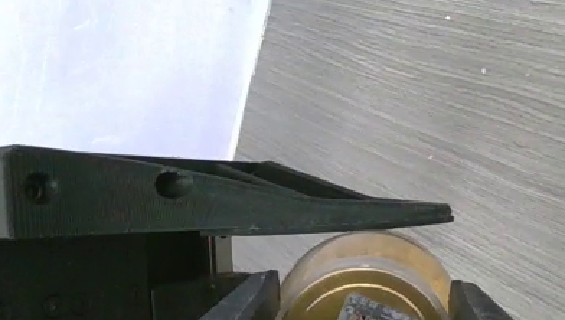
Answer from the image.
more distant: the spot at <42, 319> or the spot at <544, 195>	The spot at <544, 195>.
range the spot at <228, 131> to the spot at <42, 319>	20.9 inches.
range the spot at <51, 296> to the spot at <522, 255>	11.7 inches.
